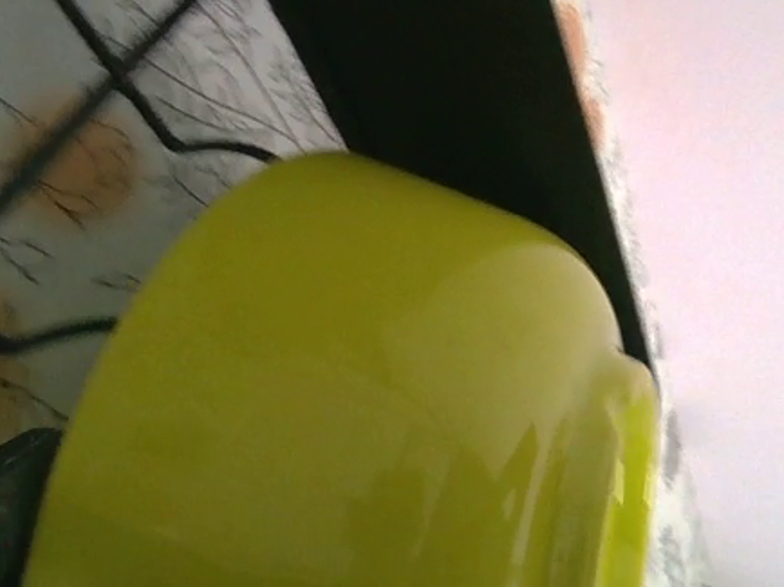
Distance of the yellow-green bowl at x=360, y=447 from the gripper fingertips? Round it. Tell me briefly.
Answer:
Around 0.02 m, I'd say.
